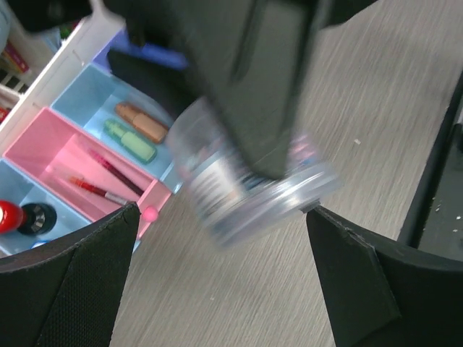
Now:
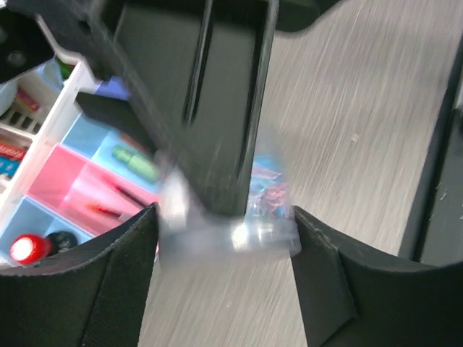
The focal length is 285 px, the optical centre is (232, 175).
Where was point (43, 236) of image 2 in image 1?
[19, 204]
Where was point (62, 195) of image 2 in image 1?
[44, 164]
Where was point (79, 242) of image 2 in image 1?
[57, 217]
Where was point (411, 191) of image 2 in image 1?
[408, 200]
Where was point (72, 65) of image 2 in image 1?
[73, 25]
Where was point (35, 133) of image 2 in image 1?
[22, 93]
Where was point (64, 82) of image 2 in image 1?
[62, 42]
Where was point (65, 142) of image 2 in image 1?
[55, 107]
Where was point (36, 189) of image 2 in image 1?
[16, 153]
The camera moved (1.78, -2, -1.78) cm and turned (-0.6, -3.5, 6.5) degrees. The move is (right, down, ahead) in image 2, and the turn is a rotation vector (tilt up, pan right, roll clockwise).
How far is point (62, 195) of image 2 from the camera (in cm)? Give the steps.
Same point in image 1: (44, 164)
Lens distortion: small
Corrected for the turn = (44, 164) rotated by (0.6, 3.5, -6.5) degrees = (68, 181)
Shift in y = 181 - 195 = -14 px
Pixels from centre = 181 - 175 = 6 px
Depth = (focal length * move down - pixels from centre * move ahead) / shift = (285 * (-2) - 6 * (-1.78)) / (-14) = (-570 - (-10.68)) / (-14) = -559.32 / (-14) = 40.0 cm
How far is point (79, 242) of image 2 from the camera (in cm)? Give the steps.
Same point in image 1: (57, 217)
Lens distortion: small
Corrected for the turn = (57, 217) rotated by (0.6, 3.5, -6.5) degrees = (86, 230)
Shift in y = 230 - 242 = -12 px
Pixels from centre = 230 - 175 = 55 px
Depth = (focal length * move down - pixels from centre * move ahead) / shift = (285 * (-2) - 55 * (-1.78)) / (-12) = (-570 - (-97.9)) / (-12) = -472.1 / (-12) = 39.3 cm
